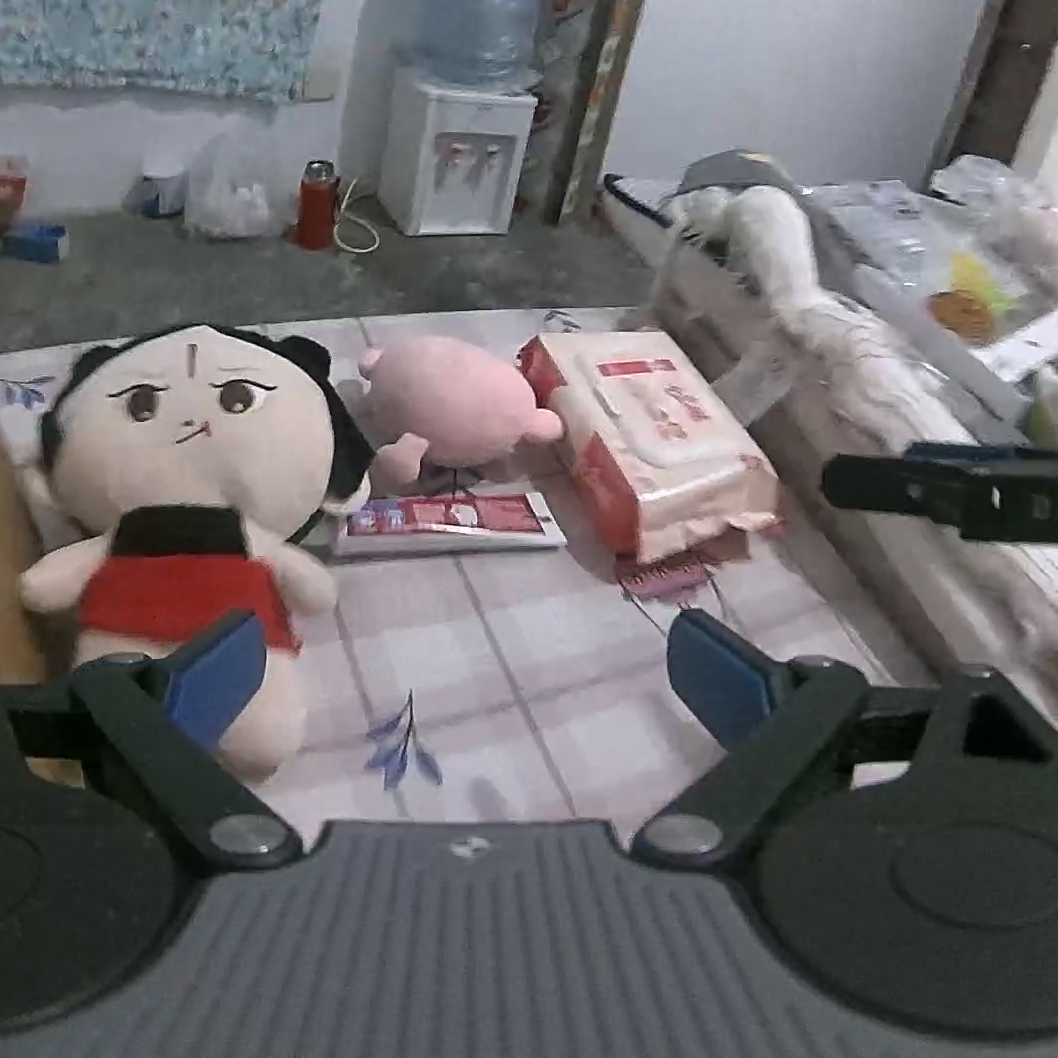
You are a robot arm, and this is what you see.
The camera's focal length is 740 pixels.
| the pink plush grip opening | 9.7 cm |
